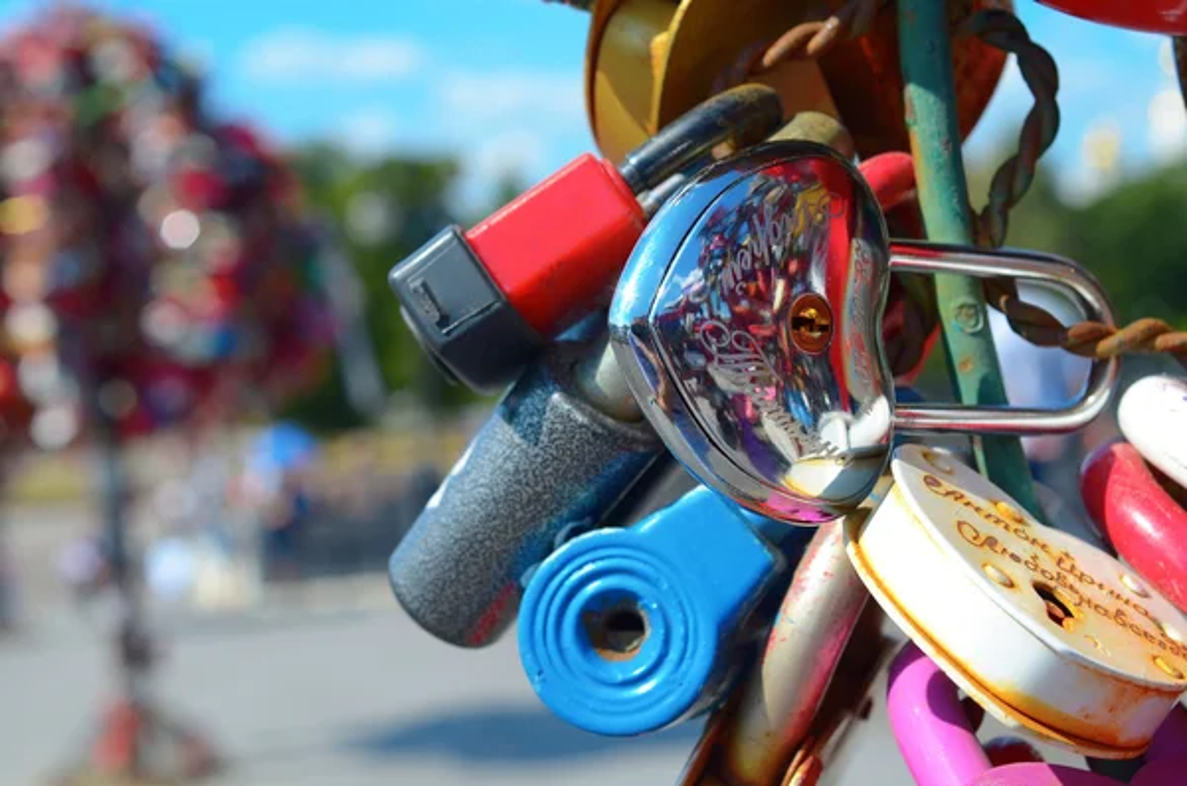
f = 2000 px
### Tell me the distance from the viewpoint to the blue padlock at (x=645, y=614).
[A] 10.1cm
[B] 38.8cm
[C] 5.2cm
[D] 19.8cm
B

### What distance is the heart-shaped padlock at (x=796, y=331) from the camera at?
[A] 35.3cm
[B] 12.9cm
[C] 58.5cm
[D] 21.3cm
A

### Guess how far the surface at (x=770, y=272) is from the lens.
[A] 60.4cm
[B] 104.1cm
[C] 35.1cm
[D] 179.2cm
C

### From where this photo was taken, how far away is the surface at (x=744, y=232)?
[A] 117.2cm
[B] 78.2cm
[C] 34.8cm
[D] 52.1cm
C

